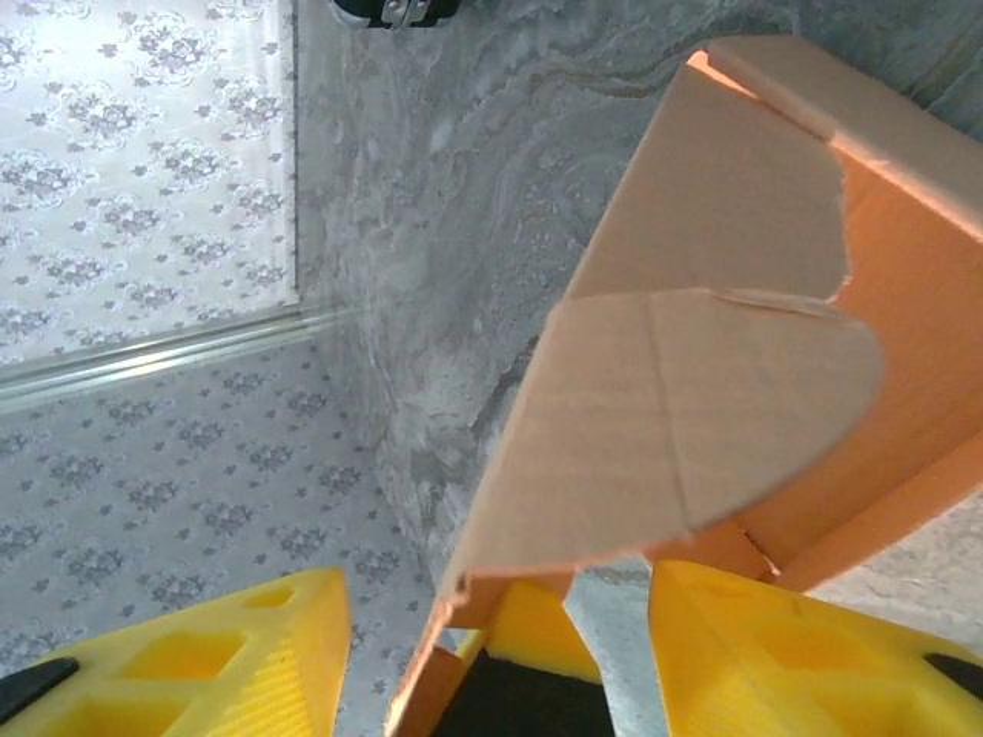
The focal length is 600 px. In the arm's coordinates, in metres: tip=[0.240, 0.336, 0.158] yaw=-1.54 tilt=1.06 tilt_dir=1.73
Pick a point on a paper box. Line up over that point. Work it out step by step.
Paper box: at (748, 399)
Going straight down, the gripper lands at: (964, 362)
Gap right in the image ~ 0.026 m (measured parallel to the ground, though from here the point appears left of the landing spot)
Gap up in the image ~ 0.048 m (measured parallel to the ground, though from here the point appears below the landing spot)
Image right, in the arm's axes = (cos(yaw), sin(yaw)) = (cos(-1.54), sin(-1.54)) = (0.031, -1.000)
Image up, in the arm's axes = (-sin(yaw), cos(yaw)) = (1.000, 0.031)
Move = gap right * image right + gap up * image up = 0.026 * (0.031, -1.000) + 0.048 * (1.000, 0.031) = (0.049, -0.025) m
Goal = tip + move = (0.240, 0.336) + (0.049, -0.025) = (0.289, 0.311) m
Length of the move = sqrt(0.049**2 + (-0.025)**2) = 0.055 m
Lined up to begin with (within 0.02 m)? 0.055 >= 0.02, so no
